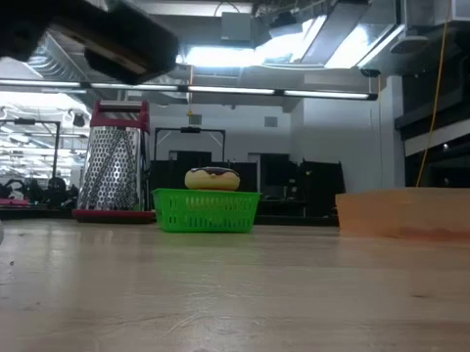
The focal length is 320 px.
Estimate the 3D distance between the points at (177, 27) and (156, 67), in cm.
2.3
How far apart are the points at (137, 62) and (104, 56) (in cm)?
3.1
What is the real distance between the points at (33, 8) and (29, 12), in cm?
1.6
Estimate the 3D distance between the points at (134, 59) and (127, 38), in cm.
3.0
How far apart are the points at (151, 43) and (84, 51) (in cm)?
5.8
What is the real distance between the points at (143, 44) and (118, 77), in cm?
5.6
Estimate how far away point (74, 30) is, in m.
0.146
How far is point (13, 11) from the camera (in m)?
0.112
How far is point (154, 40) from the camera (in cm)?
14.1
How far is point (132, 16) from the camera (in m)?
0.135
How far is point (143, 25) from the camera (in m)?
0.138
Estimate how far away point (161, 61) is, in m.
0.144
